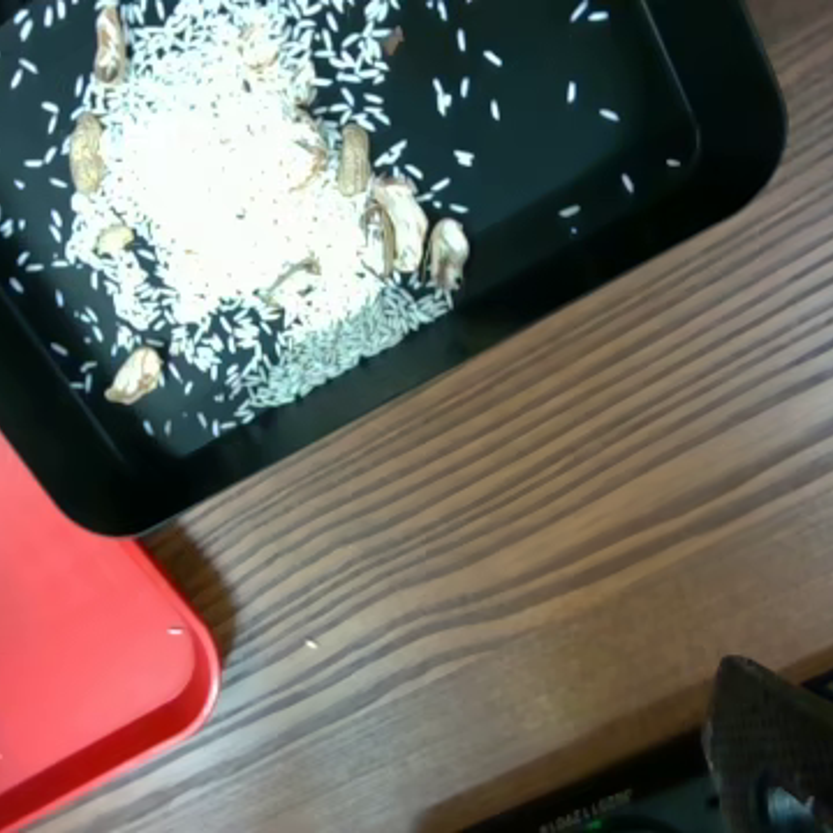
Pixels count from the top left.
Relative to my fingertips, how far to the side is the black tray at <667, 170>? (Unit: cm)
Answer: Right by 11.0 centimetres
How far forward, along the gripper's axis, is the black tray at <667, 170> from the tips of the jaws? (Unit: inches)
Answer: ~7.8 inches
